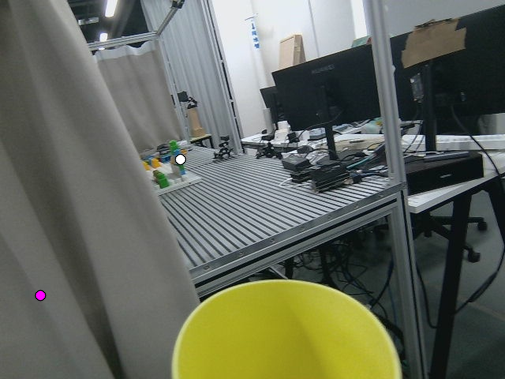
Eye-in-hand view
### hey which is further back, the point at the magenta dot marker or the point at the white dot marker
The point at the white dot marker

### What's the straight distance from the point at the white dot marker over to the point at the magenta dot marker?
1133 mm

